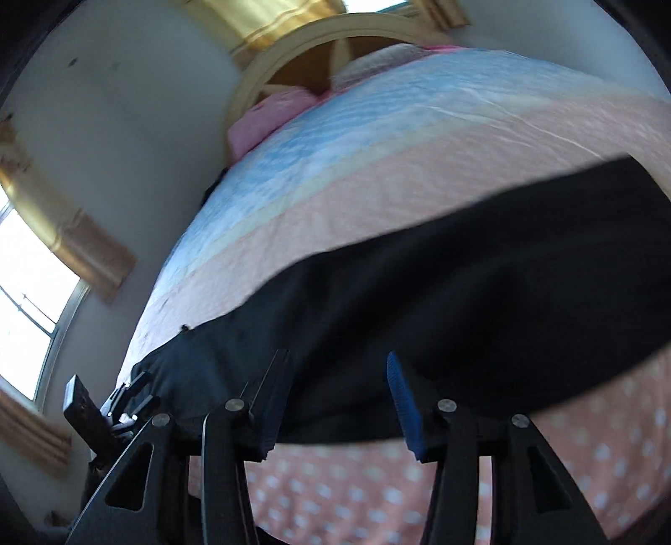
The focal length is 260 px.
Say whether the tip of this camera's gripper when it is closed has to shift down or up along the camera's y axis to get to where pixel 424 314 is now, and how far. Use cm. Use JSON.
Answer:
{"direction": "up", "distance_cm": 2.1}

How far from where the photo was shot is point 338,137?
1.697 ft

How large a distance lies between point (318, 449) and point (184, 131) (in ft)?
7.604

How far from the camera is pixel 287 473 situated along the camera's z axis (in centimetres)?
14.8

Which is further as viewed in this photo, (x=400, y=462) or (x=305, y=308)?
(x=305, y=308)

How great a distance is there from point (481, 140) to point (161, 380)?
570 millimetres

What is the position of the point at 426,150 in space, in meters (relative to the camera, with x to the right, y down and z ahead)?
(0.114, -0.179, 0.285)

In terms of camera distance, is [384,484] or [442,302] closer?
[384,484]

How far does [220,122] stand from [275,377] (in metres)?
2.119

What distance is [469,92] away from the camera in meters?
0.340

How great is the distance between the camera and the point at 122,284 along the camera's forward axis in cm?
124.4

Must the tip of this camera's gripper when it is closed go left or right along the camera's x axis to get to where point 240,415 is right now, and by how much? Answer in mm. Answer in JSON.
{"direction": "left", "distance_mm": 32}

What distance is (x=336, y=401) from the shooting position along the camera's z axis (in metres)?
0.152

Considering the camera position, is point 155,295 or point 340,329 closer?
point 340,329

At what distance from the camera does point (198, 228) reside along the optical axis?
830 millimetres

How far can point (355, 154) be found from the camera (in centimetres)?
39.7

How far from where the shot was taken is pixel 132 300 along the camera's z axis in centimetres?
128.9

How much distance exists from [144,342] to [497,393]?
2.410ft

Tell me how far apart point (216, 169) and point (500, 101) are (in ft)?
7.050

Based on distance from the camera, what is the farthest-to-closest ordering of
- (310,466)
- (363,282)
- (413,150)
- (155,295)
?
(155,295) → (413,150) → (363,282) → (310,466)

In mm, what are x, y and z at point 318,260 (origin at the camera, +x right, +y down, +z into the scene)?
(-17, -25, 228)

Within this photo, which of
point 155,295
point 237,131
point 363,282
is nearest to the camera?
point 363,282

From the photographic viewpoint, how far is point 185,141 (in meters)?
1.604

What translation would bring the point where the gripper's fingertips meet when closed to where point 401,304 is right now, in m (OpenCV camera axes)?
(0.040, -0.027, 0.034)

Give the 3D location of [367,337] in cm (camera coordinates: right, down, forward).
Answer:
(1.9, 3.2, 16.4)

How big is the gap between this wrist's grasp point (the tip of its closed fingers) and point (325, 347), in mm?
49

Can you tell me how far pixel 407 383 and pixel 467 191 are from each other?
0.602ft
